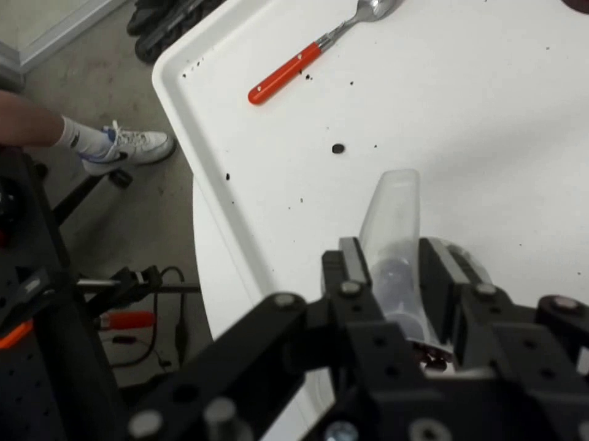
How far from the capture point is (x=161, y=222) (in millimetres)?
1380

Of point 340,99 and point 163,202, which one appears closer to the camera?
point 340,99

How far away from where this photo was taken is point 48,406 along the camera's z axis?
0.376 metres

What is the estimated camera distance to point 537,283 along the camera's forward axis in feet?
1.086

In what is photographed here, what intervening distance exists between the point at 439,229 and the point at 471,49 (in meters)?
0.158

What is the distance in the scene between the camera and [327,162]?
417mm

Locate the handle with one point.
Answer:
(398,198)

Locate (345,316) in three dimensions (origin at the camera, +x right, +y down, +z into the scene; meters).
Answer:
(0.013, 0.025, 0.116)

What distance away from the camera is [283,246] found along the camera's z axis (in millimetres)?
421

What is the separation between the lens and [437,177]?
0.374 m

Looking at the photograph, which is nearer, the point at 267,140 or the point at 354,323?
the point at 354,323

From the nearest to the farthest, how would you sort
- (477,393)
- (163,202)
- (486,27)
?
(477,393) → (486,27) → (163,202)

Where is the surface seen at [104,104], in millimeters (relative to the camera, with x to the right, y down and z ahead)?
(-666, -409, 1599)

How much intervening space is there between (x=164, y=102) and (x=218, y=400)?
44.7cm

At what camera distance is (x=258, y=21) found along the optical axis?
0.474 meters

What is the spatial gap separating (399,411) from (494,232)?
12.04 inches

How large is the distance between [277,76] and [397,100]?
120 mm

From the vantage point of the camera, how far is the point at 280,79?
44.1 cm
